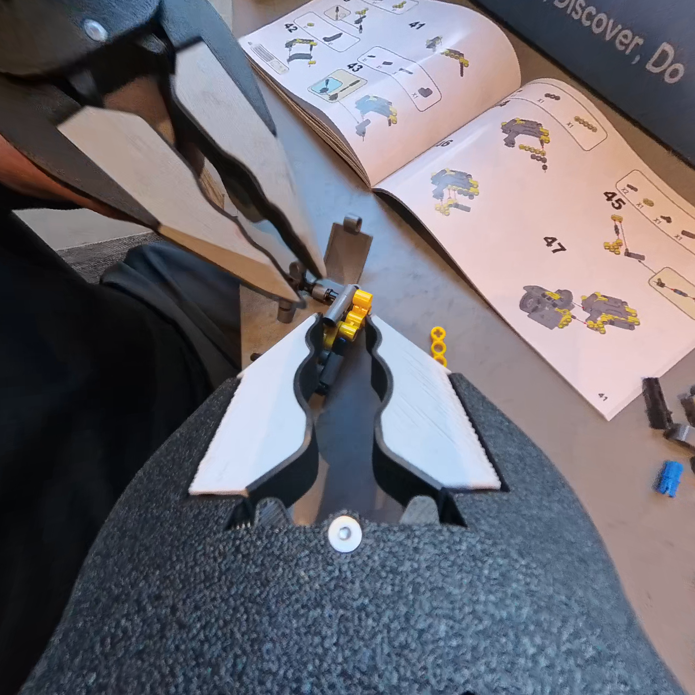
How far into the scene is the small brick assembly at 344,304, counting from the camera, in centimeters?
14.1 centimeters

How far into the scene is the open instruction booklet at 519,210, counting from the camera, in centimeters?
16.6 centimeters

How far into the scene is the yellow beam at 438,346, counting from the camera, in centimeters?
15.8 centimeters

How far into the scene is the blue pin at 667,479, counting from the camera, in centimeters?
12.8 centimeters

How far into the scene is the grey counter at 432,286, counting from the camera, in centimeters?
16.8 centimeters

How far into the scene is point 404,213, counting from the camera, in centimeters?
18.3 centimeters

